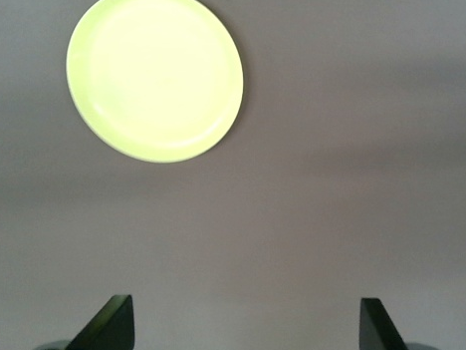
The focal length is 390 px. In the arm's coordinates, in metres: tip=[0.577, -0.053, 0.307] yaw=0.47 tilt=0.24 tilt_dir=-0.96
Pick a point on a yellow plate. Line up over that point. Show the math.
Yellow plate: pixel (155, 71)
Where the gripper would land: (254, 125)
Error right in the picture ≈ -0.106 m
Error up in the picture ≈ 0.065 m
Picture right, in the arm's axes = (cos(yaw), sin(yaw)) = (cos(0.47), sin(0.47)) = (0.892, 0.453)
Picture up, in the arm's axes = (-sin(yaw), cos(yaw)) = (-0.453, 0.892)
Move = error right × picture right + error up × picture up = -0.106 × (0.892, 0.453) + 0.065 × (-0.453, 0.892) = (-0.124, 0.010) m
New position = tip + move = (0.577, -0.053) + (-0.124, 0.010) = (0.453, -0.043) m
Length of the move = √((-0.124)² + 0.010²) = 0.124 m
Lined up before the move (within 0.02 m)? 0.124 ≥ 0.02, so no
